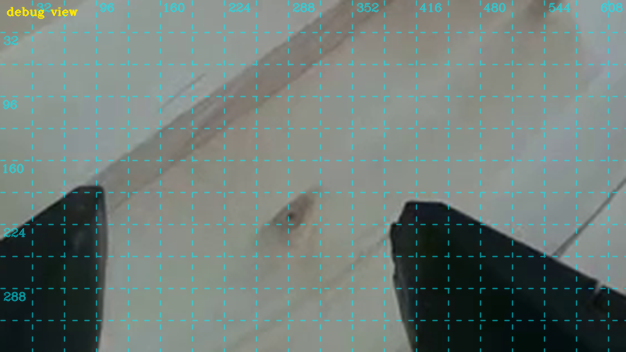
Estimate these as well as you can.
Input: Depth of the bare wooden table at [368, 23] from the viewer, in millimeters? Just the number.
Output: 257
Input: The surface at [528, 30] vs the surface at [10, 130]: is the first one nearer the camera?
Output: No.
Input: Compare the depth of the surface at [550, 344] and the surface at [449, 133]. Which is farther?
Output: surface at [449, 133]
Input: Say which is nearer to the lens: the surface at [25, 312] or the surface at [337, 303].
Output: surface at [25, 312]
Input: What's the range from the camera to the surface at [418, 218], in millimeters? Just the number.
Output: 104
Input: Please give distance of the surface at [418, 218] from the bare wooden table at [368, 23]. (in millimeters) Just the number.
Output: 164
